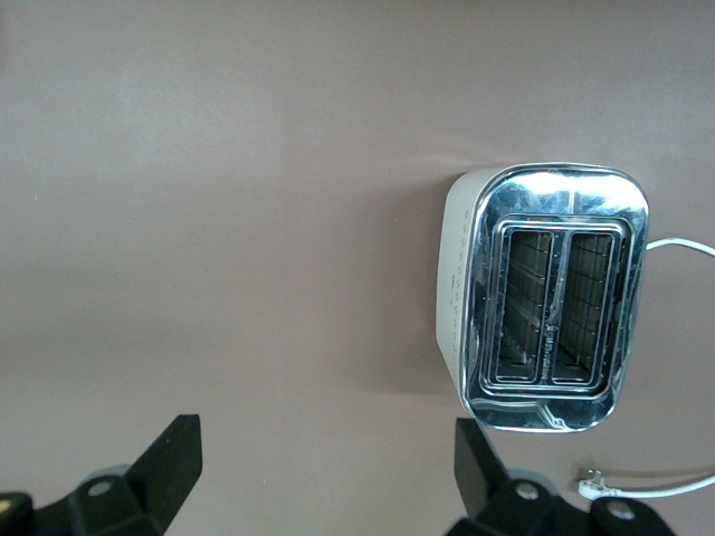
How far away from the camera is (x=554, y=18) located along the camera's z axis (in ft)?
1.633

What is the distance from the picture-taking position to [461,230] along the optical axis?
410mm

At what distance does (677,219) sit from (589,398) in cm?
29.7

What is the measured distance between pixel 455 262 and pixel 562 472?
1.294 ft

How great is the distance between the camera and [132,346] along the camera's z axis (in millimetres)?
590

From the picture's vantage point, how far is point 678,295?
1.826 feet

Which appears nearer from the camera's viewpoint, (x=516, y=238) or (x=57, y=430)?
(x=516, y=238)

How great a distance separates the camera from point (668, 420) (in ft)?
1.942

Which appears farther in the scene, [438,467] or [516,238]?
[438,467]

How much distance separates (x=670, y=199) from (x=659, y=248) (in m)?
0.062

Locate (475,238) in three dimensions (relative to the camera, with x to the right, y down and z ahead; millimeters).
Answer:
(99, -27, 372)

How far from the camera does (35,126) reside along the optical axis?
0.535 m

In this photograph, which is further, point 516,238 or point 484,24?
point 484,24

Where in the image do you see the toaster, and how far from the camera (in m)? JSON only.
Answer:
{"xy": [544, 296], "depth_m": 0.386}

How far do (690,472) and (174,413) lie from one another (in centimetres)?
73.5

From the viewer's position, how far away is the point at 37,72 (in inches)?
20.54

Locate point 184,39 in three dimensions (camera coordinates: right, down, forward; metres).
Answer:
(-0.209, -0.275, 0.511)

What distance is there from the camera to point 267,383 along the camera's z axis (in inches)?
23.47
